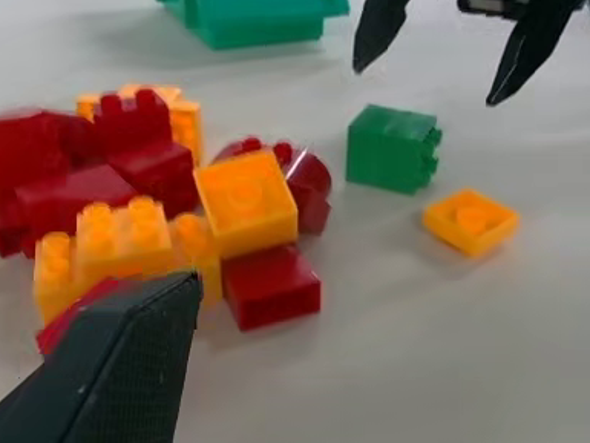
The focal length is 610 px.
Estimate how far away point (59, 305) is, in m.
0.196
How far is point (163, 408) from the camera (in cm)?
8.3
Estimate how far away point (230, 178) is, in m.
0.215
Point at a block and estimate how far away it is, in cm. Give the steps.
Location: (471, 221)
Opposite edges: (433, 204), (504, 239)
Span in pixels = sqrt((504 - 433)^2 + (239 - 204)^2) = 79 px
True span ≈ 3.6 cm
Distance = focal length * true span / span in pixels = 610 * 3.6 / 79 = 27.8 cm
